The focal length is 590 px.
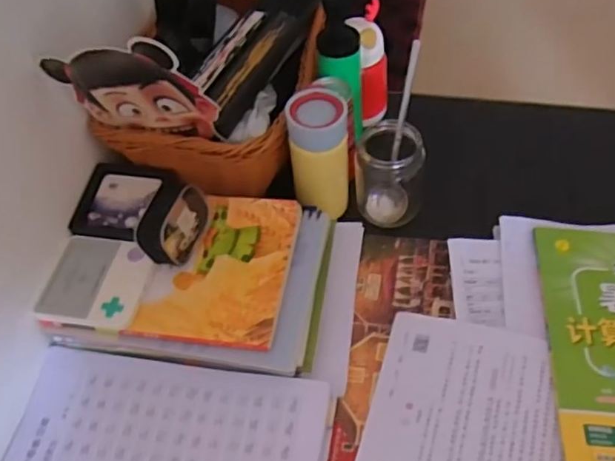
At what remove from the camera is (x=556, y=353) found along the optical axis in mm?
552

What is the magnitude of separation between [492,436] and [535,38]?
132.2 centimetres

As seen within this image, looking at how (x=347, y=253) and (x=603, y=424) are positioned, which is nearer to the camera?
(x=603, y=424)

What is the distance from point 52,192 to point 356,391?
1.181 ft

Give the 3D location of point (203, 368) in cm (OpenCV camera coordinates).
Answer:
(-10.4, 13.8, 58.6)

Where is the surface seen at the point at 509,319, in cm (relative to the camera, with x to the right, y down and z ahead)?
(20.5, 9.0, 58.4)

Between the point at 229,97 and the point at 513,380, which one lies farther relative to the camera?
the point at 229,97

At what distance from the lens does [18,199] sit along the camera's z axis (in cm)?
55.2

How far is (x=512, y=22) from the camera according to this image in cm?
159.6

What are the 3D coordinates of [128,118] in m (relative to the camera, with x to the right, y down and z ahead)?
(-0.181, -0.113, 0.608)

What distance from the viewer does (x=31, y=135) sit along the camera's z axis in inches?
21.99

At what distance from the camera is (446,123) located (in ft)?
2.79

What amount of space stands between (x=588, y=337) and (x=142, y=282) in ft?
1.45

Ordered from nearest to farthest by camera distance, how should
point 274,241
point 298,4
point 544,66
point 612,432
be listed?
point 612,432 < point 274,241 < point 298,4 < point 544,66

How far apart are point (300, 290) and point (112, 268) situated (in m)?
0.19

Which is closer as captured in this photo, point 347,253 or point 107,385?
point 107,385

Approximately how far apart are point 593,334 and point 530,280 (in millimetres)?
83

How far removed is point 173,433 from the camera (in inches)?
21.94

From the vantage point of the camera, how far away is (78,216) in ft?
2.08

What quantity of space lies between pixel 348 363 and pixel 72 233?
0.32 m

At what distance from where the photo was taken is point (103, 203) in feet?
2.12

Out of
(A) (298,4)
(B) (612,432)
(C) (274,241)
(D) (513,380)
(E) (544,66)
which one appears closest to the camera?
(B) (612,432)

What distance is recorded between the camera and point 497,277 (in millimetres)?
620
